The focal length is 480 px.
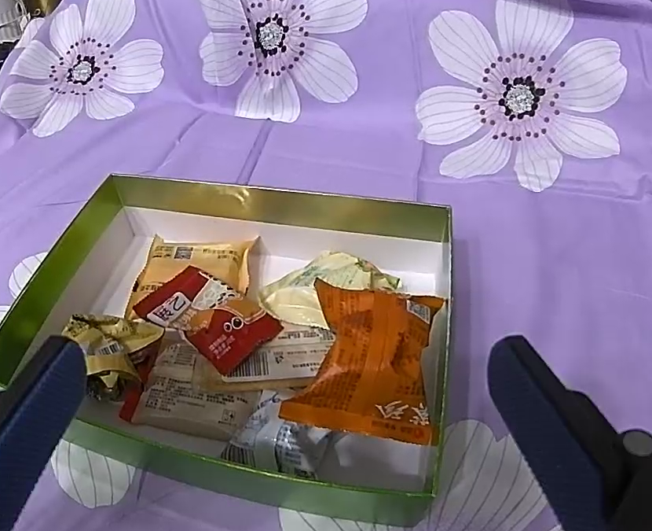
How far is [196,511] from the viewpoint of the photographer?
252mm

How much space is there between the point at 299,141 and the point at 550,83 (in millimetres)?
287

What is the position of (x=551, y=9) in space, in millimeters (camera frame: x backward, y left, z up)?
(-429, -252, 268)

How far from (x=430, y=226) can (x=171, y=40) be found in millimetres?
438

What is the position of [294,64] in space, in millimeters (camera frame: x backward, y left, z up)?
(-534, 35, 236)

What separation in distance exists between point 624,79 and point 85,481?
59.5cm

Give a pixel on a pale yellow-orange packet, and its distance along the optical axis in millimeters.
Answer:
(200, 259), 349 millimeters

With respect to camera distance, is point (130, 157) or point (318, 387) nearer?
point (318, 387)

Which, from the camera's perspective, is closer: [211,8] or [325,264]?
[325,264]

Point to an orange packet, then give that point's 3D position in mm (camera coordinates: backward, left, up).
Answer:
(369, 366), at (-237, -22, -50)

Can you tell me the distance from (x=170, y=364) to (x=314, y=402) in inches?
4.69

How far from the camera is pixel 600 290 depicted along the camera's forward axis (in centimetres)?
34.8

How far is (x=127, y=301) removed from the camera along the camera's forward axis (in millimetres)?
361

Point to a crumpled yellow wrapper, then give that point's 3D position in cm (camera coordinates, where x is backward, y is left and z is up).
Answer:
[110,342], at (-29.2, 14.0, -5.4)

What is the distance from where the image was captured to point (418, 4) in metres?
0.47

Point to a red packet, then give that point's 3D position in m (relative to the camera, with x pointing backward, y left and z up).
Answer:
[228,330], at (-0.285, 0.058, -0.040)

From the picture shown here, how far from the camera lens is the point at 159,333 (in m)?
0.31

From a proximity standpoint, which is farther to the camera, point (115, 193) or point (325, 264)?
point (115, 193)

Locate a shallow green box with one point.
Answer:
(31, 300)

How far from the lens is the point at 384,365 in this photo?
0.780ft

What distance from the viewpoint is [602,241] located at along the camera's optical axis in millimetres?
382

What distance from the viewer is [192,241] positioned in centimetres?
39.0
